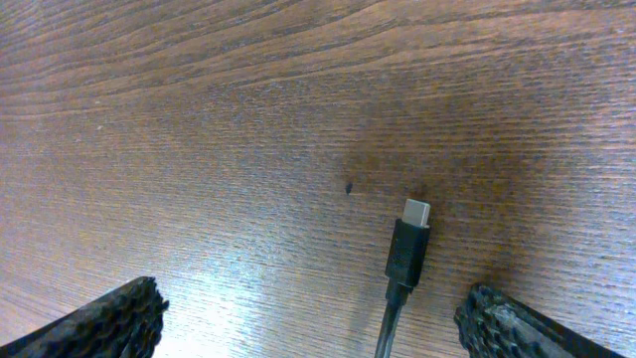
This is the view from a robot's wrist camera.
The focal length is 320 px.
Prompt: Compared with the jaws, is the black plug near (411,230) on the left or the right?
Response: Right!

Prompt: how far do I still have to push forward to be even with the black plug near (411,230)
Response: About 9 millimetres, forward only.

